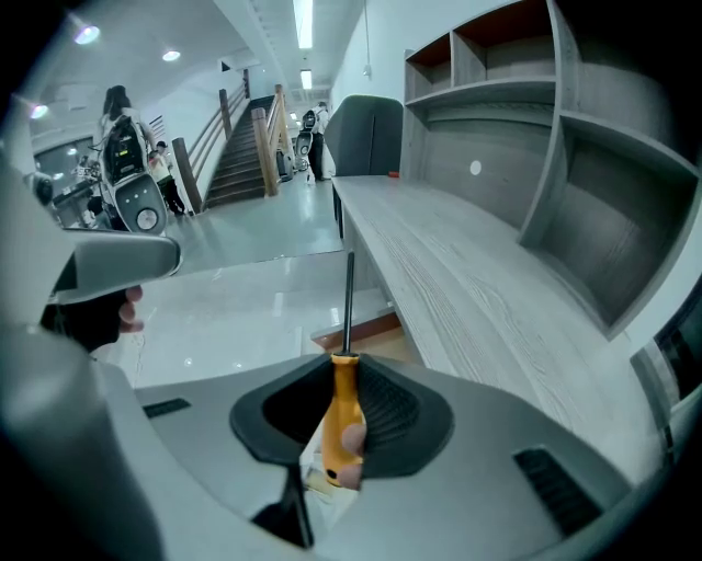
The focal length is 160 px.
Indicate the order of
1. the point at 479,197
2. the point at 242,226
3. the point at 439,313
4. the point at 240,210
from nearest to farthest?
the point at 439,313 < the point at 479,197 < the point at 242,226 < the point at 240,210

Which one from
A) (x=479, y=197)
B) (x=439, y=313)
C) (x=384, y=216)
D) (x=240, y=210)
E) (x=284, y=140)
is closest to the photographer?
(x=439, y=313)

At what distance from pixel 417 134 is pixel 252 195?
8.515 ft

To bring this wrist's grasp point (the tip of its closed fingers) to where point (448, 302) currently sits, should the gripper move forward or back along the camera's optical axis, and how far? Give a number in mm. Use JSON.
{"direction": "forward", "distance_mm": 48}

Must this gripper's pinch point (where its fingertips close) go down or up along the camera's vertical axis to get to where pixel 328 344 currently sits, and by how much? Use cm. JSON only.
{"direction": "down", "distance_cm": 7.1}

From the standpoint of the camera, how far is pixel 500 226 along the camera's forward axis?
31.4 cm

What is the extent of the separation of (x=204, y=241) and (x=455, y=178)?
6.480ft

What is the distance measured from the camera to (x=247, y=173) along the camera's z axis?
2.353m

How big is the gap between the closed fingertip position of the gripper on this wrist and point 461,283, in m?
0.160

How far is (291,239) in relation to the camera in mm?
1166

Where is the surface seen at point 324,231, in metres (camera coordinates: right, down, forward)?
(-0.197, -0.341, 1.228)

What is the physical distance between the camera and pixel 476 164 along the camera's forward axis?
402 mm

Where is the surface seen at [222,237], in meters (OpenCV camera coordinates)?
(-1.205, -0.370, 1.313)

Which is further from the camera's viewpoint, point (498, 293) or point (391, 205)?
point (391, 205)

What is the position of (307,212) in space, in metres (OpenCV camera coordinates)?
(-0.429, -0.654, 1.588)

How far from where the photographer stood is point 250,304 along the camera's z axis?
1.041m

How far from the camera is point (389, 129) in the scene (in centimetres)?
63.8

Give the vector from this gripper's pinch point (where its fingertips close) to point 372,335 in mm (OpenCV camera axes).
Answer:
(47, 54, 180)

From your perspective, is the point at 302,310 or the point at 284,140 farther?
the point at 284,140

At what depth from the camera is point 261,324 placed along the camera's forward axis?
922mm

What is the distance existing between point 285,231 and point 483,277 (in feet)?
4.408

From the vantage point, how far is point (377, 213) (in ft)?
1.115

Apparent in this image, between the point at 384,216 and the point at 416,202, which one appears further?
the point at 416,202

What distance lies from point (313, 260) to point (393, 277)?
87.2 cm

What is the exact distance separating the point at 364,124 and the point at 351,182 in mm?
333

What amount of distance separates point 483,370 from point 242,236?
1.623m

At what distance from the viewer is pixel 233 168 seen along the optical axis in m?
2.391
